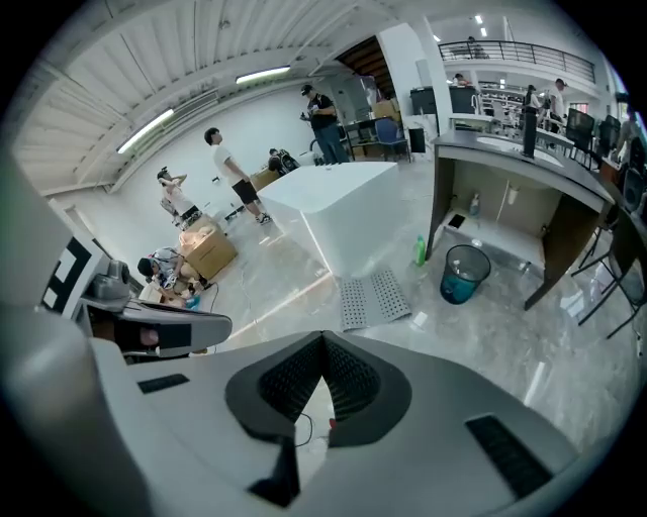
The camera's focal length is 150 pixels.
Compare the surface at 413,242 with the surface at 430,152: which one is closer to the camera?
The surface at 413,242.

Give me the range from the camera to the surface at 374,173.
0.88 meters.

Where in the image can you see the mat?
371,298

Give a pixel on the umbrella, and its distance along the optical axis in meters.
Not in view.

